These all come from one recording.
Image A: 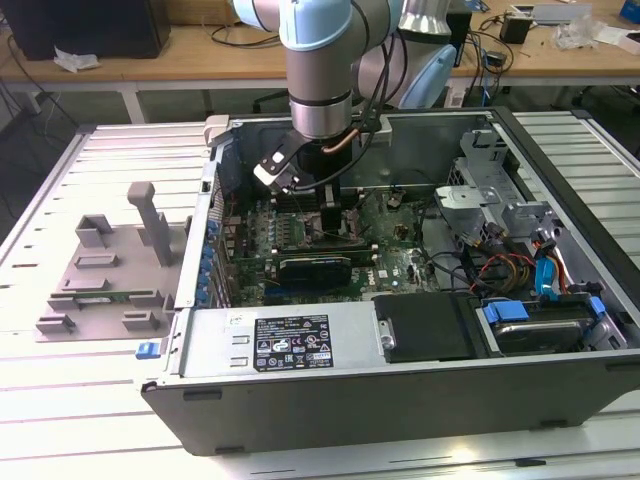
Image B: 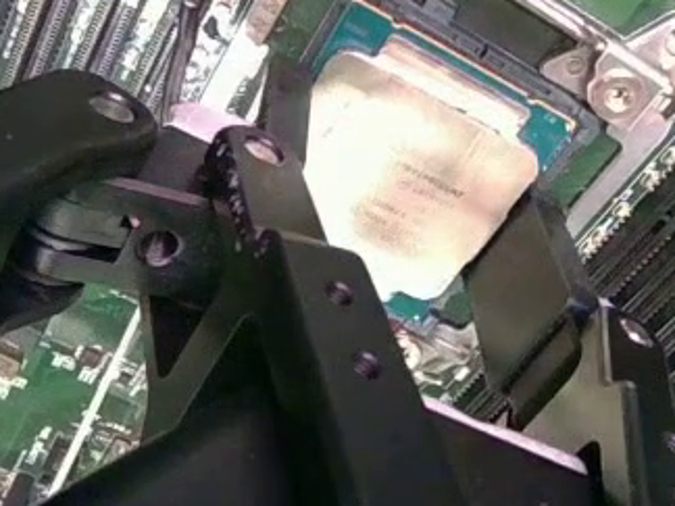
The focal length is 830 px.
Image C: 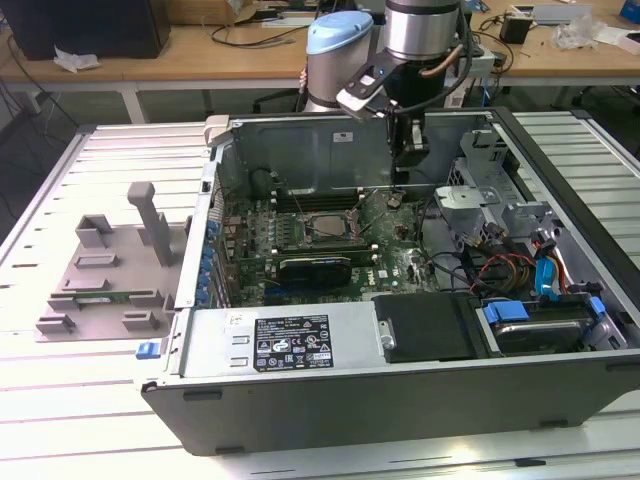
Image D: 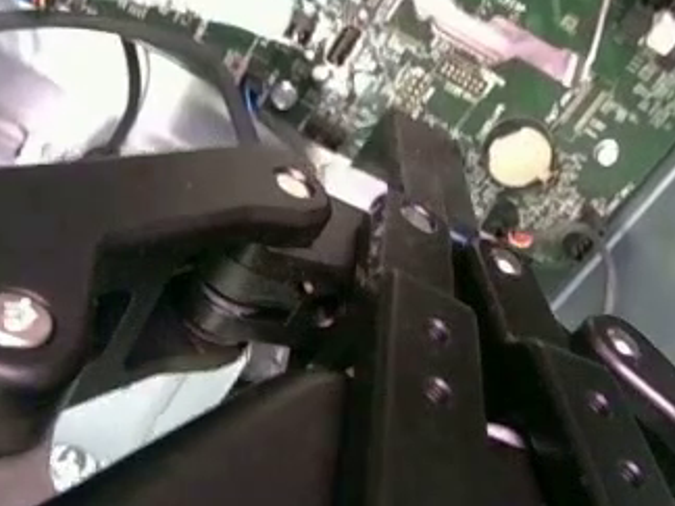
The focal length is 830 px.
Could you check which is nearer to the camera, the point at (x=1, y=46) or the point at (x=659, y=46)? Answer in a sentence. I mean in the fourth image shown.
The point at (x=659, y=46) is in front.
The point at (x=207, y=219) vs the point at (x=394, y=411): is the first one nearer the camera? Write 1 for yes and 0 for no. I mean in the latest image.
0
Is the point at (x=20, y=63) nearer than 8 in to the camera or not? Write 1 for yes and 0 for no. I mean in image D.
0
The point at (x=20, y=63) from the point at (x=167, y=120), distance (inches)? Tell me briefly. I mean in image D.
About 2.0 in apart.
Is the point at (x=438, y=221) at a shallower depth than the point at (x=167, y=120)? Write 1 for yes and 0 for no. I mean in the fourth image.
1
